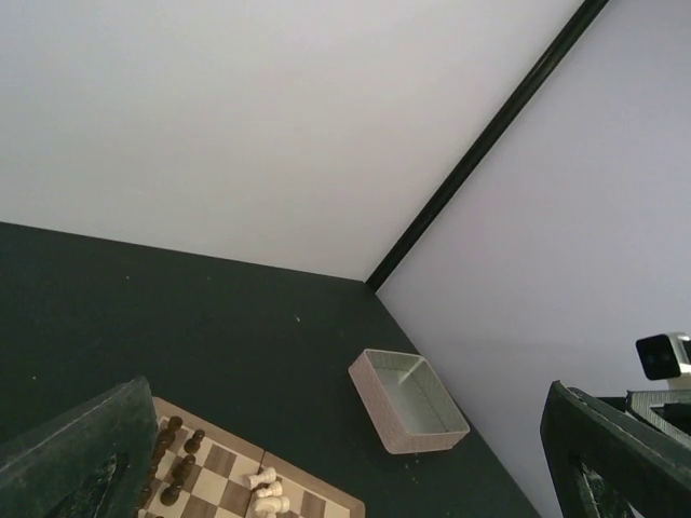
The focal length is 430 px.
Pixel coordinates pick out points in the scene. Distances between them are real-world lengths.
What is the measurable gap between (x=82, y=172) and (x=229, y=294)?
0.935ft

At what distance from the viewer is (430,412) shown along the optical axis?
79.4cm

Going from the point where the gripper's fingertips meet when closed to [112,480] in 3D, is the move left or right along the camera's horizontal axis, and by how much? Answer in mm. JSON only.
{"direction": "left", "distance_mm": 46}

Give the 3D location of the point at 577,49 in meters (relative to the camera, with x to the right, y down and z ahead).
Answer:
(0.478, -0.443, 0.872)

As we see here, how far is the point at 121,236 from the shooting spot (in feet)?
2.299

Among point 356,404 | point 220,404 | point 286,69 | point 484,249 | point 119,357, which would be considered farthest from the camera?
point 484,249

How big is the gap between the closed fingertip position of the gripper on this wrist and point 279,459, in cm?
45.4

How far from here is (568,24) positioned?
34.05 inches

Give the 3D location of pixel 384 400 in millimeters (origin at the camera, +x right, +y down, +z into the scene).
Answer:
(59, 220, 670)

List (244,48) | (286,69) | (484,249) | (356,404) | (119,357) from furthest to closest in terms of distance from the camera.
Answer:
(484,249) > (356,404) > (286,69) > (244,48) > (119,357)

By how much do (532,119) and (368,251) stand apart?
1.560 ft

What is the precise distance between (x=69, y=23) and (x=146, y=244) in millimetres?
351

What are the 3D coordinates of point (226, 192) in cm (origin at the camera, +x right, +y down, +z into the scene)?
(-21.3, -12.2, 74.4)

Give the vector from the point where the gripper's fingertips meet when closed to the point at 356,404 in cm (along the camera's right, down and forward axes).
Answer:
(1.5, 20.1, 60.0)

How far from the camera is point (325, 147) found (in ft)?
2.566

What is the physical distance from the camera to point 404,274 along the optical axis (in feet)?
3.567

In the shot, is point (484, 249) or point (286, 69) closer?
point (286, 69)

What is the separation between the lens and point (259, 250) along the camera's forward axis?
0.880m

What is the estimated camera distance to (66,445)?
6.7 cm

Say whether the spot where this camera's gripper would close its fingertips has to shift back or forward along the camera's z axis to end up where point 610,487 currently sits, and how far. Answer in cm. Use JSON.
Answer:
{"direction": "back", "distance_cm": 2.0}

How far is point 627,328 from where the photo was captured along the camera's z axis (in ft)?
2.420

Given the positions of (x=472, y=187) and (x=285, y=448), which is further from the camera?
(x=472, y=187)

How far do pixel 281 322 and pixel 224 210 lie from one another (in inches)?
8.91

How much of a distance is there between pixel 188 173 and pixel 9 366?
36.9 centimetres

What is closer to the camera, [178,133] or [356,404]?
[178,133]

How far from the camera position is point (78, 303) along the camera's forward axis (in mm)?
533

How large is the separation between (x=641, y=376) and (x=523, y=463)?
274 mm
